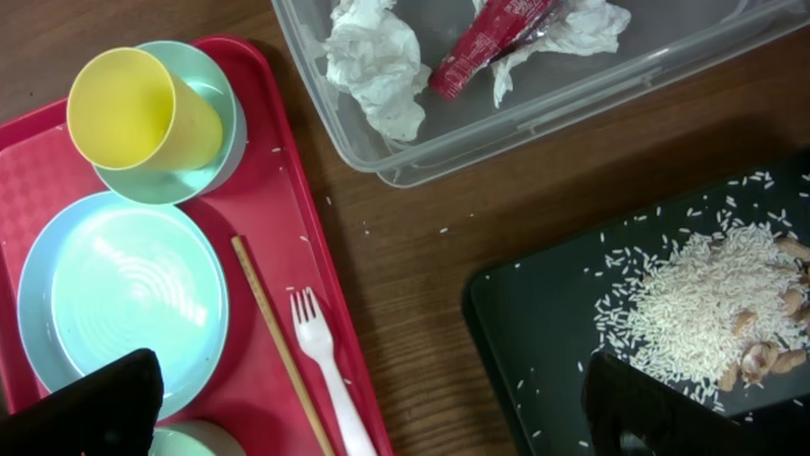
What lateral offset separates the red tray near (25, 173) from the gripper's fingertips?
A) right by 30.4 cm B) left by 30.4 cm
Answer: B
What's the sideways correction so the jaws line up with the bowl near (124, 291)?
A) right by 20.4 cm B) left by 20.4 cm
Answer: B
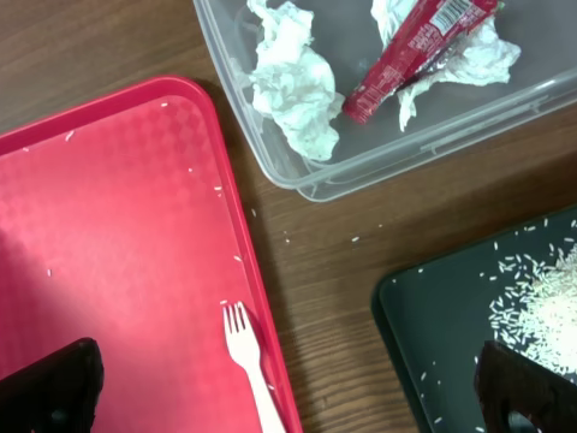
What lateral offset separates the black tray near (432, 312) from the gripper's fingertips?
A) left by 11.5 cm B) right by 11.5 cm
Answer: B
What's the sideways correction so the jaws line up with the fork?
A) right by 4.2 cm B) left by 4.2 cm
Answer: B
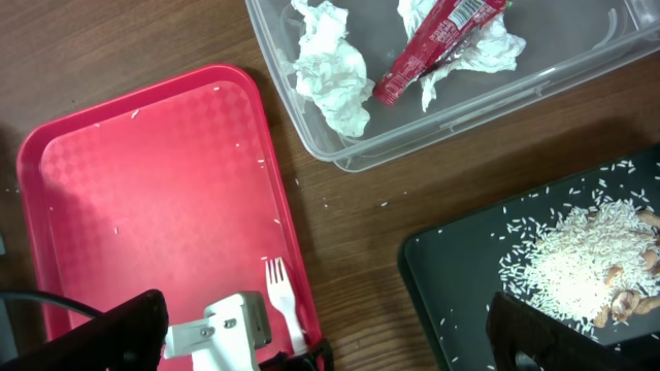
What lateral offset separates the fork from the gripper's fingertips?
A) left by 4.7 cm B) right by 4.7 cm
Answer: A
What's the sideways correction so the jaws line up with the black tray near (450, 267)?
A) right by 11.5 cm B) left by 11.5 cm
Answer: A
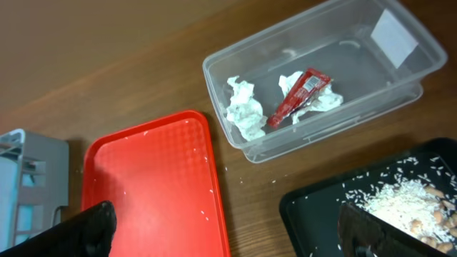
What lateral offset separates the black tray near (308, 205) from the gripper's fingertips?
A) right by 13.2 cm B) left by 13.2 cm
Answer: A
